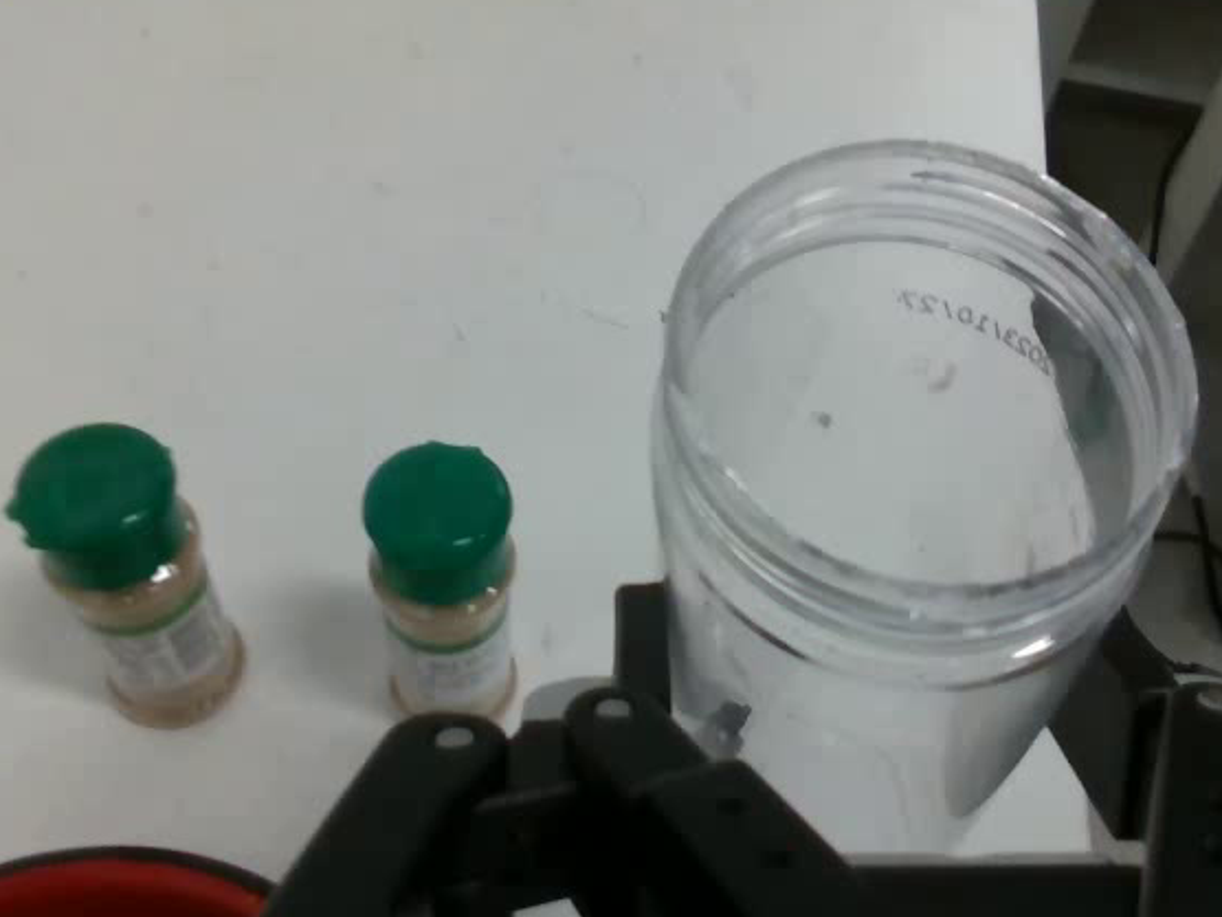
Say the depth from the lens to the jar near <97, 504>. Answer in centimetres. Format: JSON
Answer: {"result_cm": 31.3}
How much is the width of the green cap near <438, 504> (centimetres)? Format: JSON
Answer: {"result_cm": 3.4}
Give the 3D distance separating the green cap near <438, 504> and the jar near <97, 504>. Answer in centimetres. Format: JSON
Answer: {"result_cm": 7.8}
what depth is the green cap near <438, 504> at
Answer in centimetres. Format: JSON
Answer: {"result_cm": 31.8}
